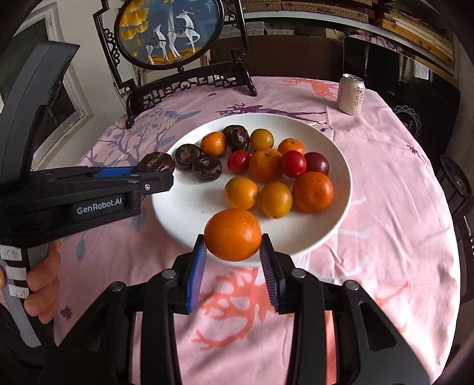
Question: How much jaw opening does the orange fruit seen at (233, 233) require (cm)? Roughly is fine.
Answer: 4 centimeters

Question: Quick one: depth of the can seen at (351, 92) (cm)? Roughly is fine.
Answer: 30 centimeters

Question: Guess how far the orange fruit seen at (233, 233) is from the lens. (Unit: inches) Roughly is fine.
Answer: 4 inches

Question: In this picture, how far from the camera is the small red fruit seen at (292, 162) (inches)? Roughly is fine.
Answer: 8 inches

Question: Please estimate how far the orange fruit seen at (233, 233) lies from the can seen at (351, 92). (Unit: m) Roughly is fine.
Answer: 0.40 meters

